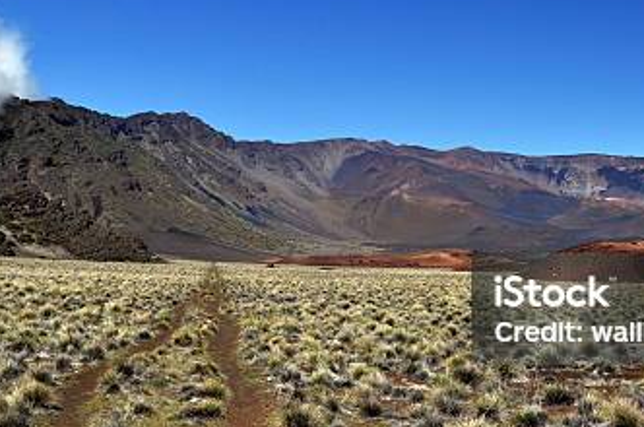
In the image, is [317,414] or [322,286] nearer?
[317,414]

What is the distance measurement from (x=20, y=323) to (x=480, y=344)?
15167 millimetres

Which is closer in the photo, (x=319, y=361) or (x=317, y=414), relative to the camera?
(x=317, y=414)

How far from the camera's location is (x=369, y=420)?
51.7 ft

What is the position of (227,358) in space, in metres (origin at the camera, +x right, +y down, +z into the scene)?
(-2.73, 4.22, 23.64)

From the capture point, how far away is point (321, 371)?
19651mm

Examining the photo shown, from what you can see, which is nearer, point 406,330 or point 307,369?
point 307,369

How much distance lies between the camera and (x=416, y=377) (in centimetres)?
2073

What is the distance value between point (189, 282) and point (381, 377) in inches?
1759

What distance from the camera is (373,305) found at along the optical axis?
129ft

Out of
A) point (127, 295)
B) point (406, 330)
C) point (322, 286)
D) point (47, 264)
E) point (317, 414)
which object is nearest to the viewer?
point (317, 414)

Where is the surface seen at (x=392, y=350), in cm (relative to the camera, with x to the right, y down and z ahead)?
(215, 411, 2404)

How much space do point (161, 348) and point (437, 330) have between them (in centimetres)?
1018

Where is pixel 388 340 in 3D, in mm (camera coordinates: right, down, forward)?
(2235, 4201, 26422)

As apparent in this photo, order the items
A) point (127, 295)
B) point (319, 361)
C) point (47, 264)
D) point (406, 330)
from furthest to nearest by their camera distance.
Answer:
point (47, 264) > point (127, 295) > point (406, 330) > point (319, 361)

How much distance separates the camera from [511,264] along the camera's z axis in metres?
49.8

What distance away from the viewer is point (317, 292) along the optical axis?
49.7 metres

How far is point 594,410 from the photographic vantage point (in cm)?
1513

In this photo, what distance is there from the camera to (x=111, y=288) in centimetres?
4631

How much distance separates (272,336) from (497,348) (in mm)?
7345

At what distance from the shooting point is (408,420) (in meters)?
15.4

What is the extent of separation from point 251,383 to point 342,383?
2258 millimetres

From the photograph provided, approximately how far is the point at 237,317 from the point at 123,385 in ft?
56.1
